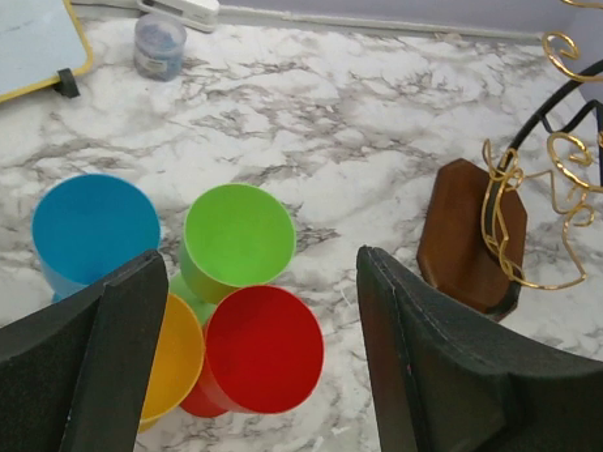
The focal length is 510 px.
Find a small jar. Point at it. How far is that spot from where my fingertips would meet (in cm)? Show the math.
Where the fingertips would meet: pixel (260, 258), depth ≈ 14.9 cm
Small jar: pixel (159, 34), depth ≈ 58.9 cm
Forward = object depth - fingertip depth = 58.9 - 14.9 = 44.0 cm
Right of the fingertips ≈ -13.8 cm
Down from the fingertips ≈ -20.3 cm
Total distance = √(forward² + right² + down²) = √(44.0² + (-13.8)² + (-20.3)²) = 50.4 cm
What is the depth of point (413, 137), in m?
0.711
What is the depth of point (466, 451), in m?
0.065
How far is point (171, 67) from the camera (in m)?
0.609
